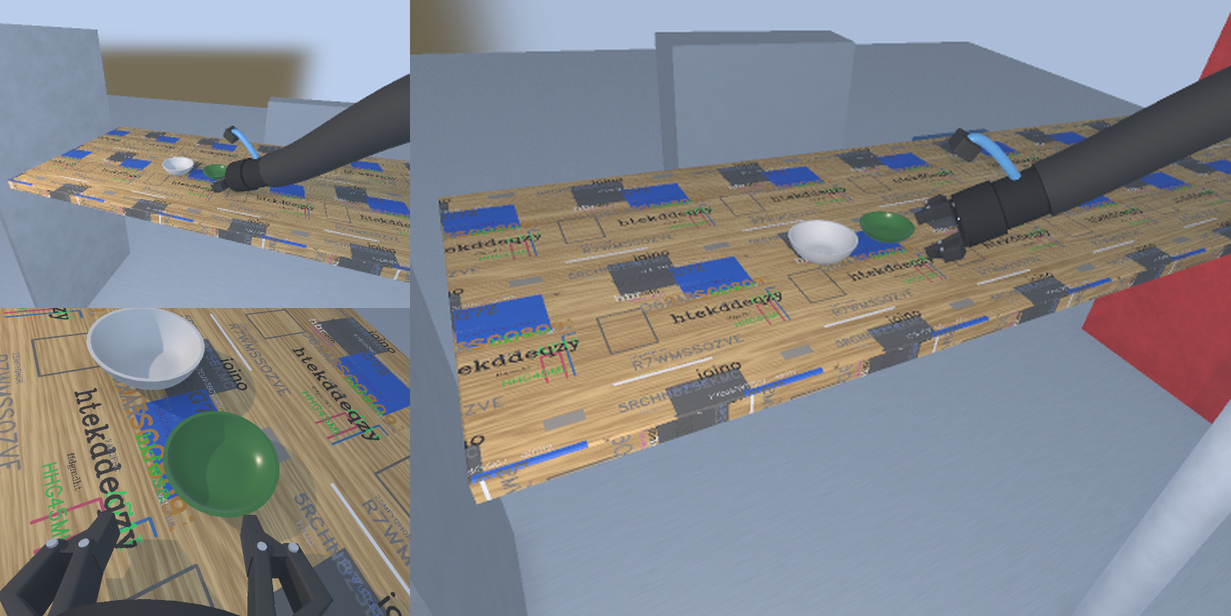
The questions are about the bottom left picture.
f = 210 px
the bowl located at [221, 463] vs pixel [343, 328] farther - pixel [343, 328]
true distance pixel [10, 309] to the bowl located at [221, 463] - 26.8 cm
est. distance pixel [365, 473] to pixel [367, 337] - 22.7 cm
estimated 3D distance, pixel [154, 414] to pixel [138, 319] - 9.8 cm
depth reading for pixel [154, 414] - 18.0 cm
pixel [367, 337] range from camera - 29.0 cm
